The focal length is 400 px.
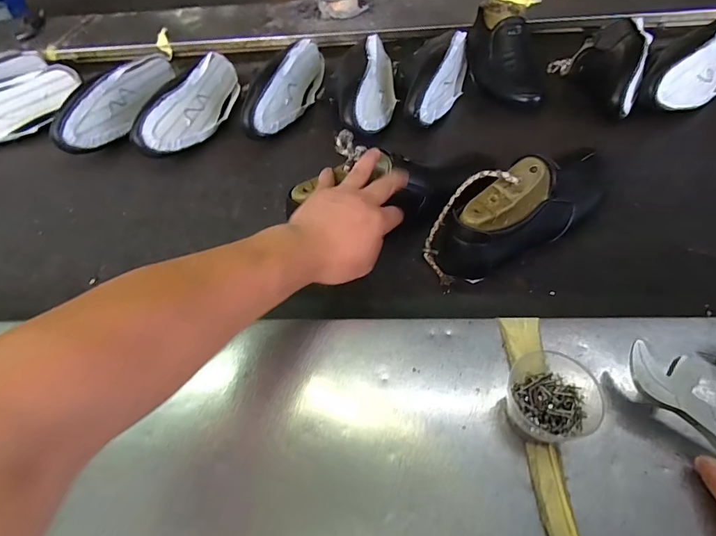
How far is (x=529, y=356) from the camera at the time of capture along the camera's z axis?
1.145ft

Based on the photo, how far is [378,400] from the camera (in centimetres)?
33.5

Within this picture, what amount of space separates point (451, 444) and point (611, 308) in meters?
0.25

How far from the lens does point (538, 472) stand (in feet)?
0.96

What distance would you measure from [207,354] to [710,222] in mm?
578

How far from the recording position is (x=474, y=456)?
0.30 m

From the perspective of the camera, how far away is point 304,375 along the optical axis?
0.36 m

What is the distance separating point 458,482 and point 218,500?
18.0 cm

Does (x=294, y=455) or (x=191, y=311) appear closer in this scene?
(x=191, y=311)

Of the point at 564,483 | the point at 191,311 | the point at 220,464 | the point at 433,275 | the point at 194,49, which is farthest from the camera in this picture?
the point at 194,49

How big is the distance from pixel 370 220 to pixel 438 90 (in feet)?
1.17

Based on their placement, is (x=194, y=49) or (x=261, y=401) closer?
(x=261, y=401)

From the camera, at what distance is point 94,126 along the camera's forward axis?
63.9 cm

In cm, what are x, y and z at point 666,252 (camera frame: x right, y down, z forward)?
(35.3, -1.8, 45.9)

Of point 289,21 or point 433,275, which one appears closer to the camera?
point 433,275

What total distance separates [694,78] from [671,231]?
0.933 feet

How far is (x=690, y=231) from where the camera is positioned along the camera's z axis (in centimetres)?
47.6

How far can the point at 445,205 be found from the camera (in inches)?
18.54

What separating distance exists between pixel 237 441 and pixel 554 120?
64.4 centimetres

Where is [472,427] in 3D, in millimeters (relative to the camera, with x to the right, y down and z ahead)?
(91, 126, 316)

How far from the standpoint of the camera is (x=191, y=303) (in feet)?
0.87

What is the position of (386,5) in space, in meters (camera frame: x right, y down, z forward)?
(0.065, -0.592, 0.909)

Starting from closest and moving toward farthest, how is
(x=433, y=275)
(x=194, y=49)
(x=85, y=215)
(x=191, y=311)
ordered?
(x=191, y=311), (x=433, y=275), (x=85, y=215), (x=194, y=49)
